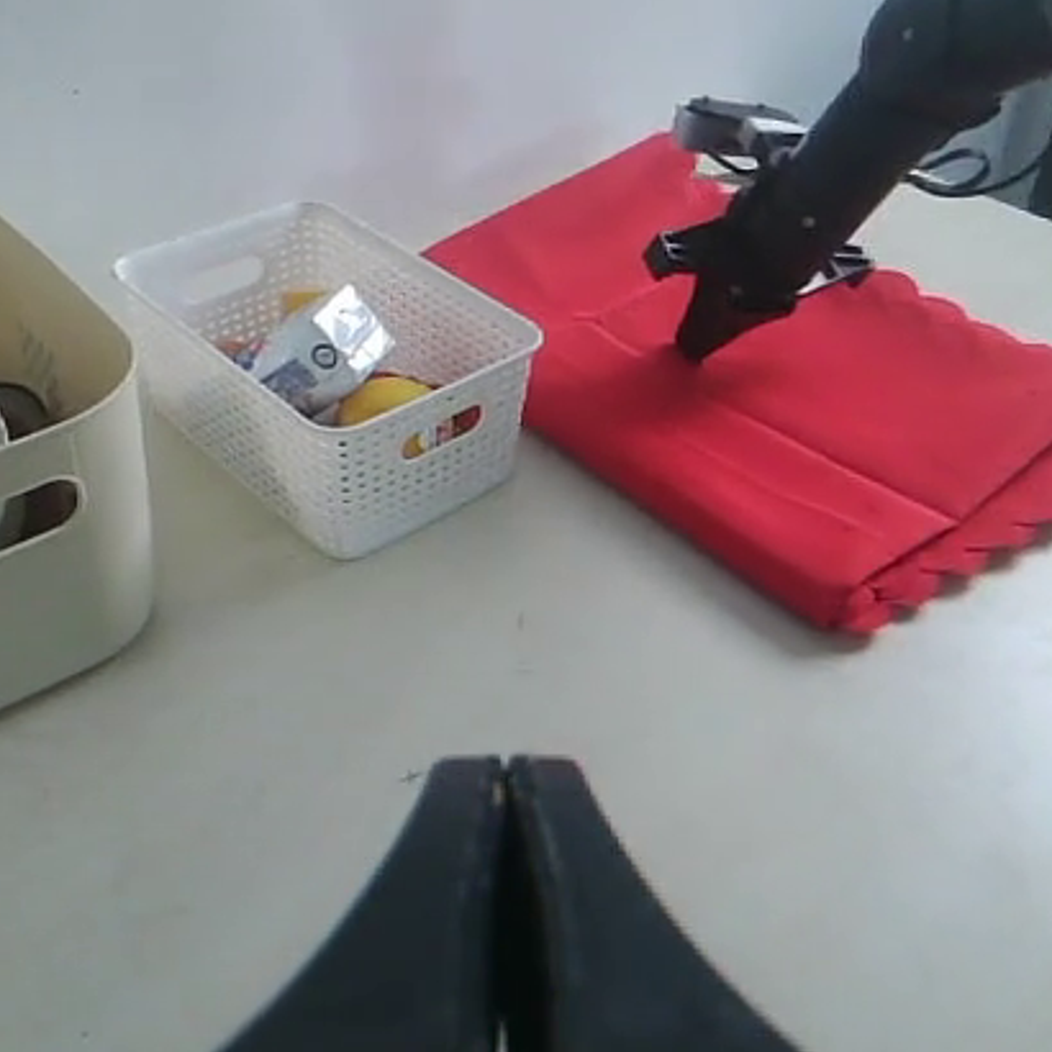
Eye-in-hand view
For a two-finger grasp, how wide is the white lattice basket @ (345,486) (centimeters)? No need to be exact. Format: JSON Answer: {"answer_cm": 17}
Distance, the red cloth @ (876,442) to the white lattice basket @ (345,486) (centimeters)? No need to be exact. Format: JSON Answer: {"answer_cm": 32}
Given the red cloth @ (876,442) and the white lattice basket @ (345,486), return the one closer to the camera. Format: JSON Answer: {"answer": "white lattice basket"}
